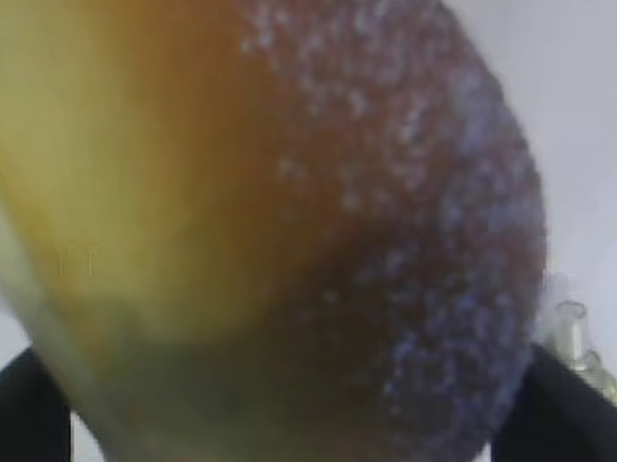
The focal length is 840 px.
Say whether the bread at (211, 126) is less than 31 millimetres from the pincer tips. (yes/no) no
